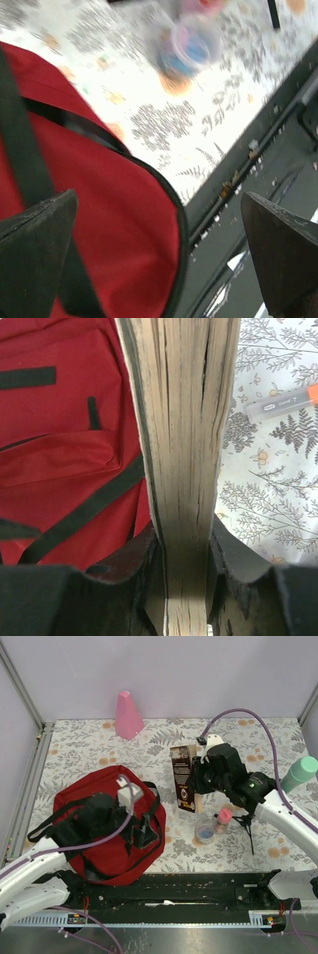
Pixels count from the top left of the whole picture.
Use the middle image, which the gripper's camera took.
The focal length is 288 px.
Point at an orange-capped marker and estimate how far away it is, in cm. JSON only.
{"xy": [298, 397], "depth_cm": 34.1}
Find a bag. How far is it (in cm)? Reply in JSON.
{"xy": [49, 451], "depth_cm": 37.3}
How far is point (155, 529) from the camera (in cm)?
10.0
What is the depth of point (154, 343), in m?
0.068
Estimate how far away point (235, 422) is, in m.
0.369
